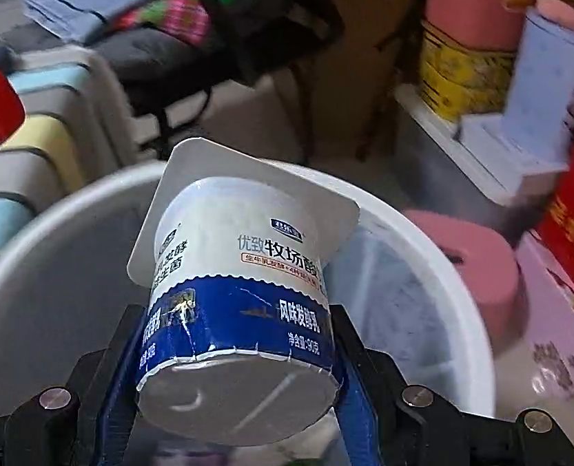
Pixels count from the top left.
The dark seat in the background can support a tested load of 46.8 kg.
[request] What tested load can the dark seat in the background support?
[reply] 46.8 kg
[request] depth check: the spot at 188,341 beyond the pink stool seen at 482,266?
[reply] no
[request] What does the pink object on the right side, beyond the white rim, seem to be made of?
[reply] Plastic
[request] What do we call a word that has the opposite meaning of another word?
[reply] It is called an antonym.
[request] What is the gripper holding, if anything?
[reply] A white and blue food cup
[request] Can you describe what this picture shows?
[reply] A gripper holds a small white and blue cup with Chinese writing in front of a round white rim, with a cluttered room in the background.
